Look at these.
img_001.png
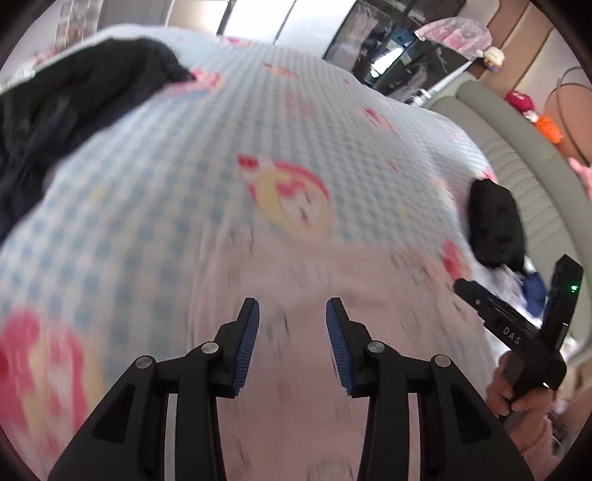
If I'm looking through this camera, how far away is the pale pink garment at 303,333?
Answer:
Roughly 17.4 cm
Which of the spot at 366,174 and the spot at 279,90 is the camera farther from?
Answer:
The spot at 279,90
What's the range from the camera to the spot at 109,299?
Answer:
Roughly 12.0 cm
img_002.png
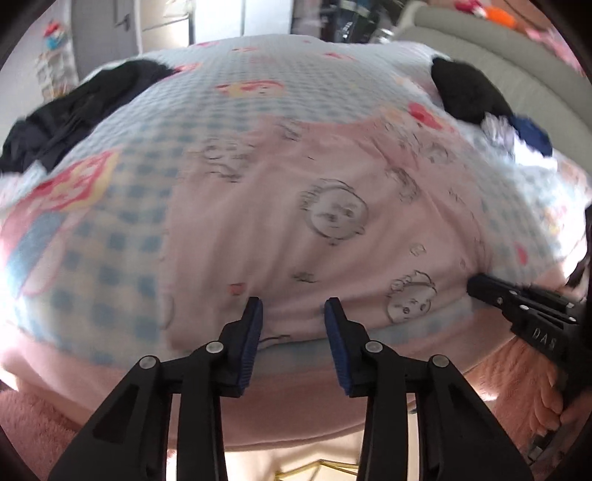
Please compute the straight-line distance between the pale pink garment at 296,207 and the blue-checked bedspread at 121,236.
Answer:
Roughly 13.6 cm
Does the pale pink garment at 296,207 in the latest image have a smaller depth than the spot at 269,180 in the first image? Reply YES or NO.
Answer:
YES
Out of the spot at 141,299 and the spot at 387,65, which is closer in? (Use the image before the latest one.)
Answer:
The spot at 141,299
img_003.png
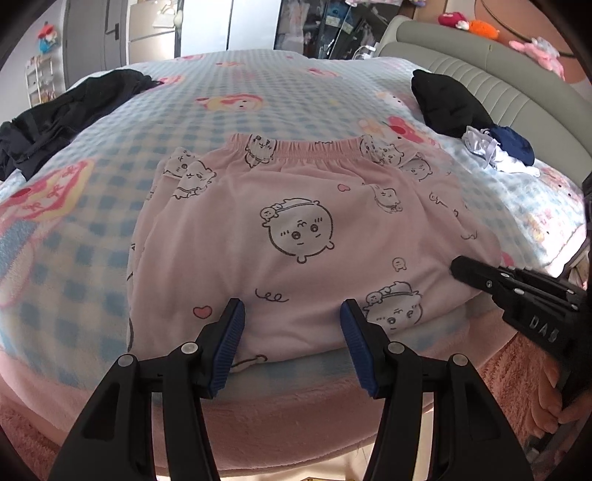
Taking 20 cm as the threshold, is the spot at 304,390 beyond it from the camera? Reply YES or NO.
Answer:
NO
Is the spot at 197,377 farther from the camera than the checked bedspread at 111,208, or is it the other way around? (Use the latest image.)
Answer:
The checked bedspread at 111,208
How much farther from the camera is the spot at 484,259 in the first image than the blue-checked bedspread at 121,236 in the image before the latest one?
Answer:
25.2 cm
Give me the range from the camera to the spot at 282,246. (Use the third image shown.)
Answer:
Roughly 12.0 cm
